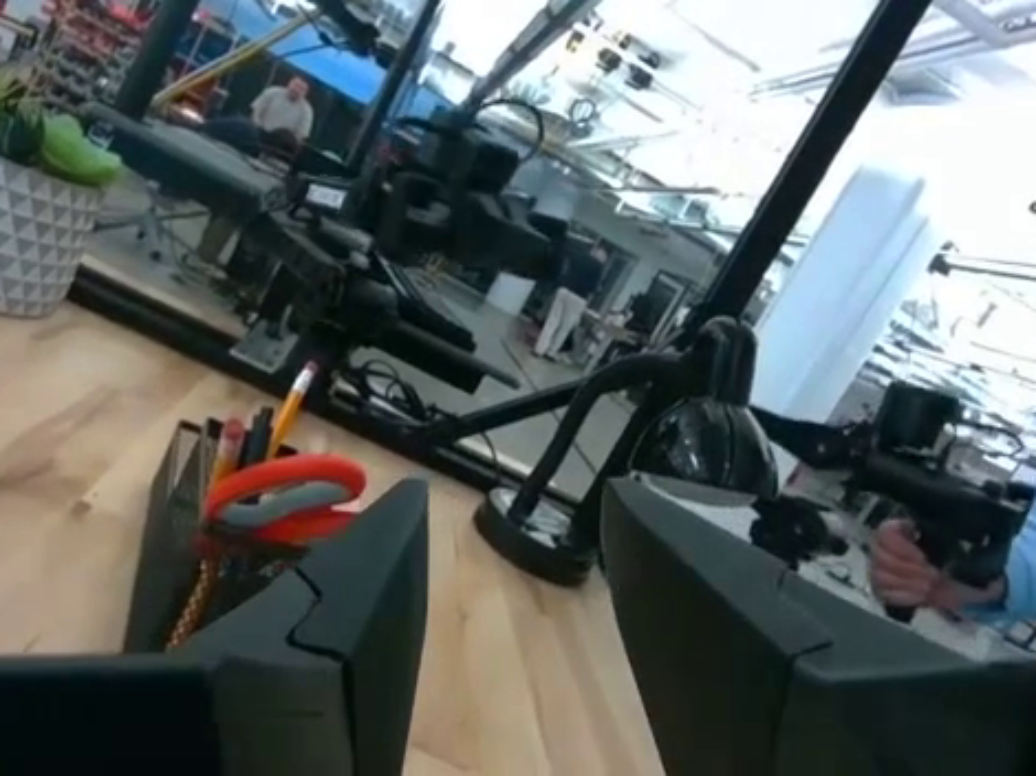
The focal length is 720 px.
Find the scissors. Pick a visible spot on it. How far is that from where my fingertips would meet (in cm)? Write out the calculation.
Where the fingertips would meet: pixel (520, 510), depth ≈ 11.0 cm
Scissors: pixel (298, 486), depth ≈ 29.0 cm
Ahead = object depth - fingertip depth = 29.0 - 11.0 = 18.0 cm
Right of the fingertips ≈ -7.3 cm
Down from the fingertips ≈ 2.2 cm
Straight-line distance = √(ahead² + right² + down²) = √(18.0² + (-7.3)² + 2.2²) = 19.5 cm
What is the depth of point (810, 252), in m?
3.521
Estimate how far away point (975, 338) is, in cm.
367.2
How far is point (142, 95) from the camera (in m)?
1.043
